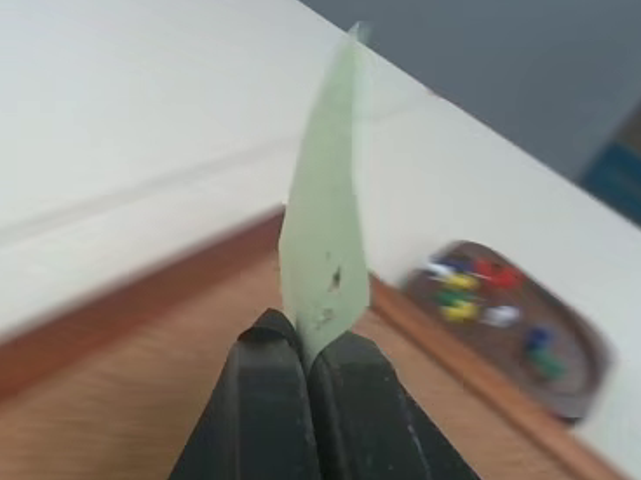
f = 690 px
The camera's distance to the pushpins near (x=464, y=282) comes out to 303 millimeters.
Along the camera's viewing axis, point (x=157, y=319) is 209 millimeters out.
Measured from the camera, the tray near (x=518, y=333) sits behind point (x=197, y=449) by 220 millimeters.
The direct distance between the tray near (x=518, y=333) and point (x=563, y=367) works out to 22 millimeters.
